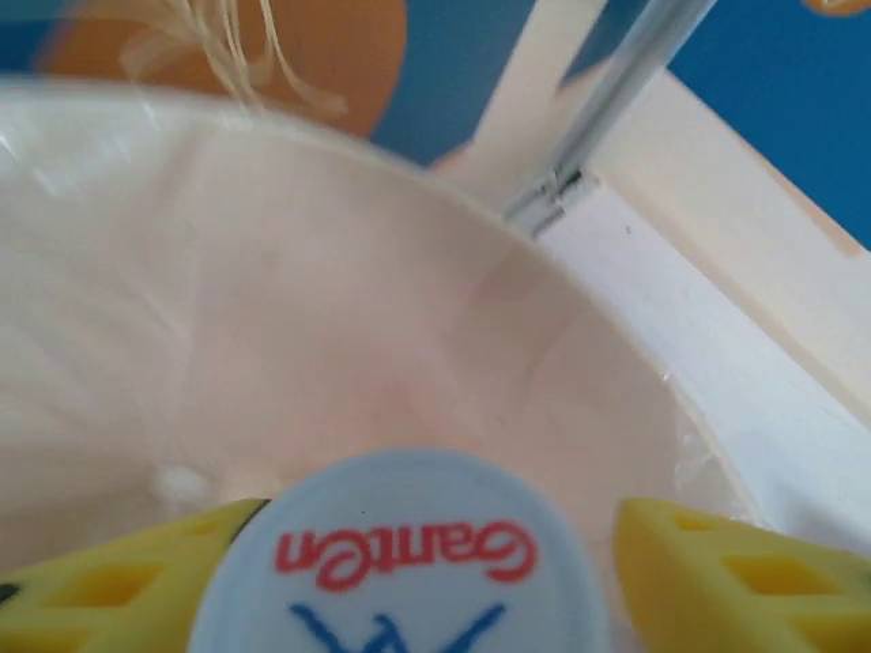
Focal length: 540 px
Should the gripper move to the right or to the left in order to pull away from the bin at (274, 271)?
(A) right (B) left
Answer:
A
Down or up — which way should the gripper shift in the frame to retreat from the bin at (274, 271)?
(A) down (B) up
Answer:
A
Using the pale blue-white bottle cap at (402, 558) as the baseline, is the bin at (274, 271) farther from the camera or closer to it?
(A) farther (B) closer
Answer:
A
Given the bin at (274, 271), is the pale blue-white bottle cap at (402, 558) down or up from it in the picture?
(A) down (B) up
Answer:
A
